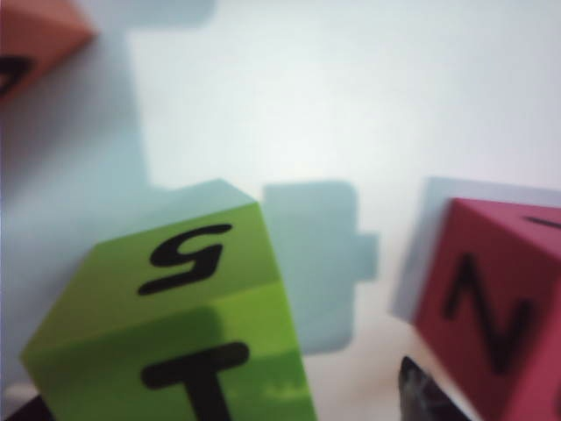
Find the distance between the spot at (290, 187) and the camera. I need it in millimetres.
121 millimetres
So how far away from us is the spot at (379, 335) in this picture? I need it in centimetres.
14.6 centimetres
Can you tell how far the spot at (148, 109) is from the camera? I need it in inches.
4.2 inches
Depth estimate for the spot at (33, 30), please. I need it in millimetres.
73 millimetres
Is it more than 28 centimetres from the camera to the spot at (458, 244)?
no
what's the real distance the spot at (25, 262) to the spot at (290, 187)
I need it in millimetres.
80 millimetres
